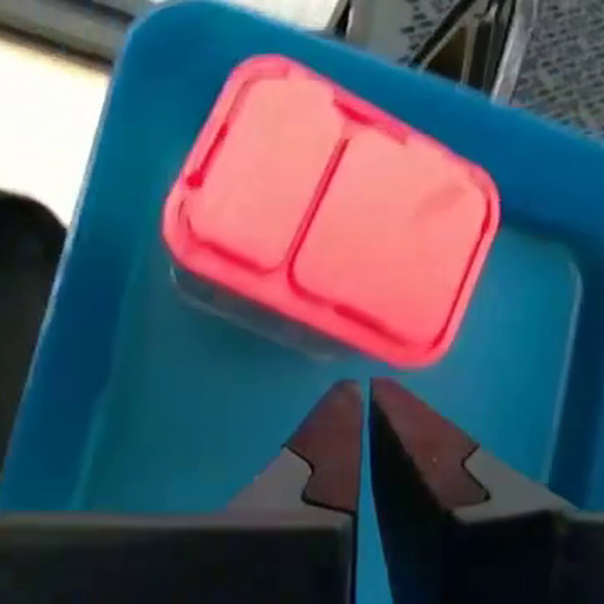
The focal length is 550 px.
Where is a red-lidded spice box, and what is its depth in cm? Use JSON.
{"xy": [333, 232], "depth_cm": 10.7}
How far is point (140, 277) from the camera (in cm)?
17.8
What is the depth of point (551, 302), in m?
0.212
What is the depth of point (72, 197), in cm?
17.5
